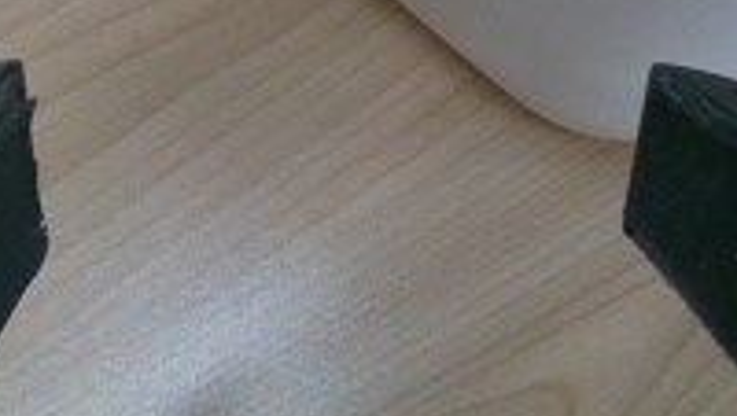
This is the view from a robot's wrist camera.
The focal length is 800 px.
### Give me the depth of the spot at [42, 112]. [meters] A rough figure will do.
0.18 m.

### In three-dimensional space, how far apart are the spot at [31, 347] and the spot at [241, 119]? [meters] A rough figure will do.
0.07 m.

### the depth at the spot at [536, 336]? [meters] A rough figure will do.
0.17 m.

### How far is the spot at [274, 325] located from the spot at [42, 112]? [meters] A rough figure will do.
0.08 m.

### Report the depth value at the spot at [119, 174]. [meters] A rough figure will do.
0.18 m.

### How far off is the spot at [525, 233] from the spot at [536, 336]? [meters] A rough figure will do.
0.02 m.

